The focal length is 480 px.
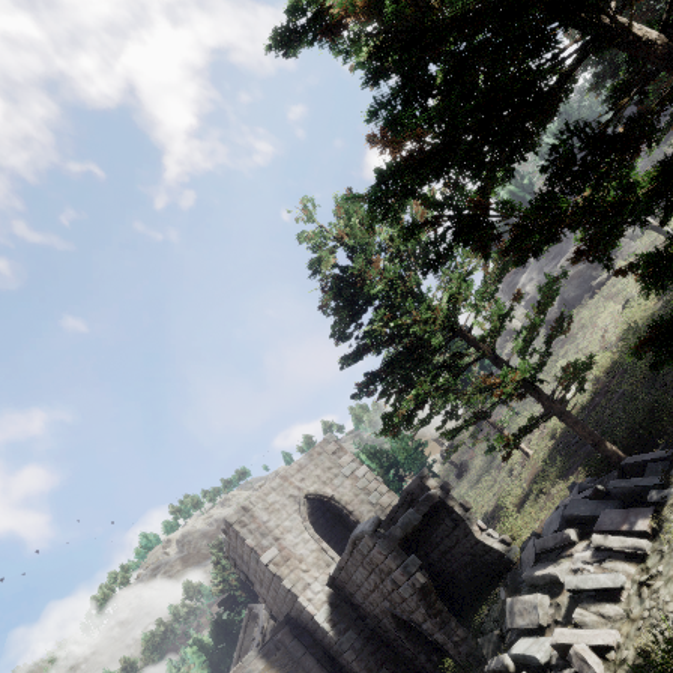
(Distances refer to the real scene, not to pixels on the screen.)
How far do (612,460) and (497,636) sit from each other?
513 centimetres

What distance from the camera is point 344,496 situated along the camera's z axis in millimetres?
19902

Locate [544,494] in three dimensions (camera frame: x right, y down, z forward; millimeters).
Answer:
(7513, 5713, 16227)

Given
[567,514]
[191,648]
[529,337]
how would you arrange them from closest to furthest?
[567,514] < [529,337] < [191,648]

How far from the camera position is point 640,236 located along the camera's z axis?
38.1 metres

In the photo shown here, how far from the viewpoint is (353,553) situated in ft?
47.2

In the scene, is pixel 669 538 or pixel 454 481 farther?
pixel 454 481

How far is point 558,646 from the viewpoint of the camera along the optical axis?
25.6ft

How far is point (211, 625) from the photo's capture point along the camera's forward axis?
54.0 m

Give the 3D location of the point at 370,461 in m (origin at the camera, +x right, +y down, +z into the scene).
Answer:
(5.02, 18.12, 67.05)

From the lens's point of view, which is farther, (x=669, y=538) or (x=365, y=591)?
(x=365, y=591)

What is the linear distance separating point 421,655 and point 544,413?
914cm

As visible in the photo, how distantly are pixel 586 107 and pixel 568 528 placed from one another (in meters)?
71.7

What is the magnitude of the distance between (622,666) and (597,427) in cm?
1022

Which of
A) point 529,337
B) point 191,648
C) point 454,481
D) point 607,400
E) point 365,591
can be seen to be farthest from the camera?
point 191,648

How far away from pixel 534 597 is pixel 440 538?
7.38 m

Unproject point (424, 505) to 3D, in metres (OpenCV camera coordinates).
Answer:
(2.89, 5.53, 14.97)

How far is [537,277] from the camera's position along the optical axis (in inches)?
3010

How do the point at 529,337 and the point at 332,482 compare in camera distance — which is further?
the point at 332,482

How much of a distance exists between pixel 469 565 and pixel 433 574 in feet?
8.41

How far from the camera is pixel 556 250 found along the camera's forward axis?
237 ft

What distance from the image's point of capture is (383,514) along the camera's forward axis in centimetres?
1962

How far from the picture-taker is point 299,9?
5263mm
